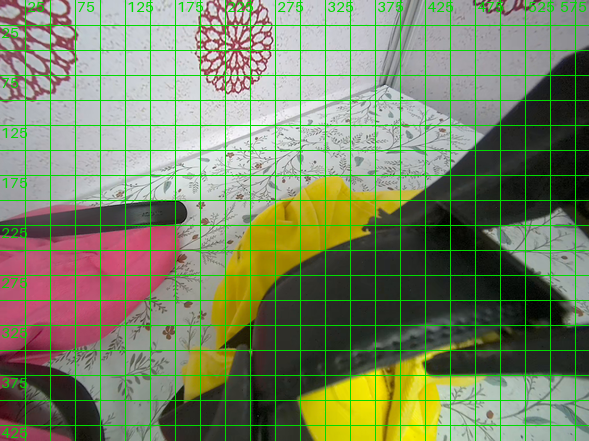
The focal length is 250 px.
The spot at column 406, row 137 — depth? 56 centimetres.
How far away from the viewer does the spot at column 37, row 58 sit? 32 centimetres.
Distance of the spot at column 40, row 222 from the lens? 31 centimetres.
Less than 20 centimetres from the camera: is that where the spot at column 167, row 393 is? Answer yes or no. No.
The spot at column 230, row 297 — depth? 31 centimetres.
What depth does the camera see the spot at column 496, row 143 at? 8 centimetres.
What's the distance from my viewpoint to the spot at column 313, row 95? 65 centimetres.
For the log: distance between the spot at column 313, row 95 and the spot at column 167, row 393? 65 centimetres.
